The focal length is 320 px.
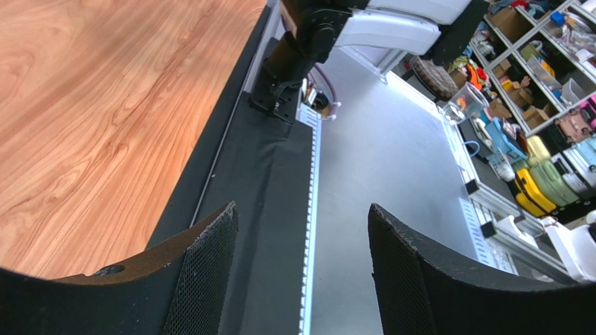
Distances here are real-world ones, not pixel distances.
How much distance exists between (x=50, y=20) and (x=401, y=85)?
2.363ft

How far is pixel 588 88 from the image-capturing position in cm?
356.8

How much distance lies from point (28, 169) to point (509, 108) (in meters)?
4.932

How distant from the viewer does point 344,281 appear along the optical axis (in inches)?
13.69

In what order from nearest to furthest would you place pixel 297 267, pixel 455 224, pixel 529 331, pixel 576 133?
pixel 529 331 → pixel 297 267 → pixel 455 224 → pixel 576 133

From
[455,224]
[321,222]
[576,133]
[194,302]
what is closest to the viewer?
[194,302]

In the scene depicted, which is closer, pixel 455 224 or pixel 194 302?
pixel 194 302

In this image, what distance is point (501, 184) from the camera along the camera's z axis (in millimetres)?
3486

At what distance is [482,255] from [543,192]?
3.661 metres

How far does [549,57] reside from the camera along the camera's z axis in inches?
162.82

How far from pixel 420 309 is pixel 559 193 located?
13.813 ft

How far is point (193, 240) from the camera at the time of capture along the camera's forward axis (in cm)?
10.2

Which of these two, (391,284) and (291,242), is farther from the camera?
(291,242)

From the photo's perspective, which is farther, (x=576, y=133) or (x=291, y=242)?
(x=576, y=133)

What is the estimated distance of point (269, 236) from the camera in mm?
327

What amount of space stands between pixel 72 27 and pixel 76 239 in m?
0.242

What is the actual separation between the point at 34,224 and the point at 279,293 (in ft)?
0.649

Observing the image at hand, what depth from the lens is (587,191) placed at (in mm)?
3209

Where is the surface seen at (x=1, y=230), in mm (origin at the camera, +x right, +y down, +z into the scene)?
(-196, 42, 215)

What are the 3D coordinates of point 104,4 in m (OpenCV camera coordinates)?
(-0.233, -0.196, 0.392)

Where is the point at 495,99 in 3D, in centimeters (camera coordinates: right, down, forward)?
(260.4, -89.0, 418.5)

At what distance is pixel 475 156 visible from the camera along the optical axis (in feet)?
11.613

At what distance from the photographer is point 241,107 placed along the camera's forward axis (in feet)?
1.388
